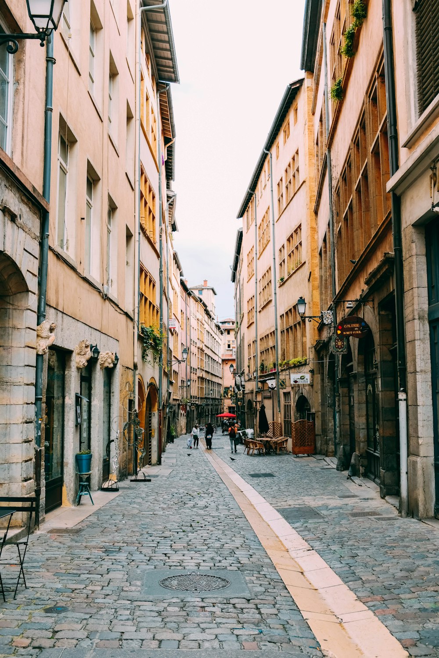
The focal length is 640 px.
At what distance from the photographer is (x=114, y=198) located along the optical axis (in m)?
16.3

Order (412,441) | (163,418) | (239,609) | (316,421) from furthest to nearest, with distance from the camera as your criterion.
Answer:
(163,418)
(316,421)
(412,441)
(239,609)

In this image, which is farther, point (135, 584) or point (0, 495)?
point (0, 495)

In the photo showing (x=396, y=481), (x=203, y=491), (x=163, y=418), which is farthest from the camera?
(x=163, y=418)

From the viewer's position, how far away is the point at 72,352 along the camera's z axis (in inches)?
460

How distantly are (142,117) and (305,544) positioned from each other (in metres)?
17.7

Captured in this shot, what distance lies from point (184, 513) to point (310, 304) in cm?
1740

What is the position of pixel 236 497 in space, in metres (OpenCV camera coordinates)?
(0.35, 3.49, 13.21)

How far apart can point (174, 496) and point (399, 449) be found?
4949mm

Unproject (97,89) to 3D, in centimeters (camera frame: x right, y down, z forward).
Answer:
(-278, -546, 1459)

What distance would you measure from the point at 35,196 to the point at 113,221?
809 cm

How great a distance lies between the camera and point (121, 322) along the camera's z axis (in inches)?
683

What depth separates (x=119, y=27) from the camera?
17.4 metres

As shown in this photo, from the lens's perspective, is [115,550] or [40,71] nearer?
[115,550]

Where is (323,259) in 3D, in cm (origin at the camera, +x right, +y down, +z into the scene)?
(401, -270, 2470)

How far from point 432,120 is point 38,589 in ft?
25.4

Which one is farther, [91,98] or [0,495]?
[91,98]

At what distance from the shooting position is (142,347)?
21172mm

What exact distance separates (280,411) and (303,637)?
1144 inches

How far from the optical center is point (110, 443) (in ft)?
50.9

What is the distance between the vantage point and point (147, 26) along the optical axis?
2398cm

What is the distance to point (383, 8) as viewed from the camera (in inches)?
438

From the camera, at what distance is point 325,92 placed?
21859 mm
